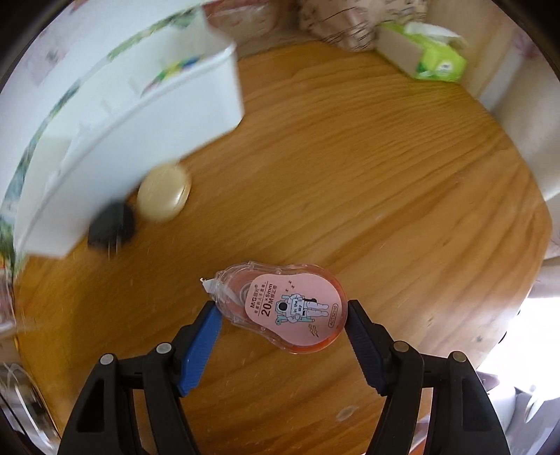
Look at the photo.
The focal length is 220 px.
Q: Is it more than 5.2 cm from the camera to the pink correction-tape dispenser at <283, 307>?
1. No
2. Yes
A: 2. Yes
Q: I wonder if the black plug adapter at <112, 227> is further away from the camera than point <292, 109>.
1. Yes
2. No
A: 2. No
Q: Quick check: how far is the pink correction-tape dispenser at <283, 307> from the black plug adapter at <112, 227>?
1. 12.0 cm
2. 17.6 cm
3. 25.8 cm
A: 2. 17.6 cm
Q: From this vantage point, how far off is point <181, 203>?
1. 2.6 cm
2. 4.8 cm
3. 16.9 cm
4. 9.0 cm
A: 3. 16.9 cm
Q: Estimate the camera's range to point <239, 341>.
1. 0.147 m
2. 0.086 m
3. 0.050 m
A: 1. 0.147 m
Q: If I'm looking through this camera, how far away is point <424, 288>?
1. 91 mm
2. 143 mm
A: 2. 143 mm
